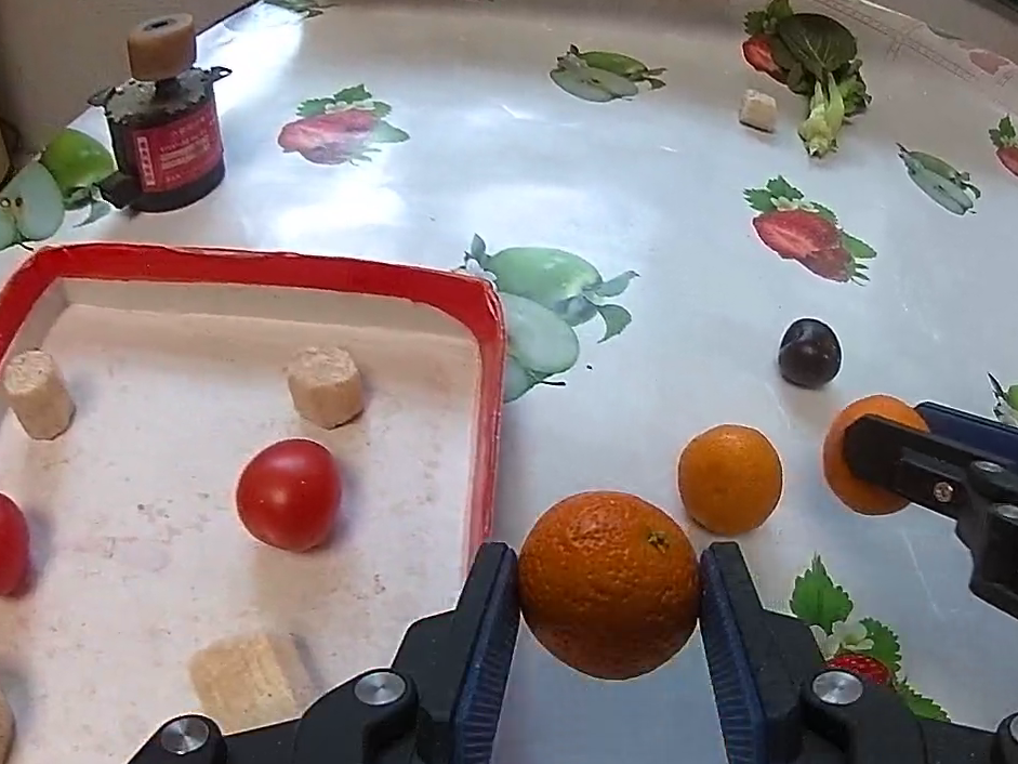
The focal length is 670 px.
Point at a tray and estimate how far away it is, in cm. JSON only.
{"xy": [173, 346], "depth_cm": 21.7}
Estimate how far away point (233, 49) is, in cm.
37.0
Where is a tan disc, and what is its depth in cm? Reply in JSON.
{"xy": [161, 48], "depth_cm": 21.4}
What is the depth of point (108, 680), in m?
0.14
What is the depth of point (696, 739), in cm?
17.4
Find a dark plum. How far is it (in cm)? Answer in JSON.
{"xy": [810, 356], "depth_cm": 25.9}
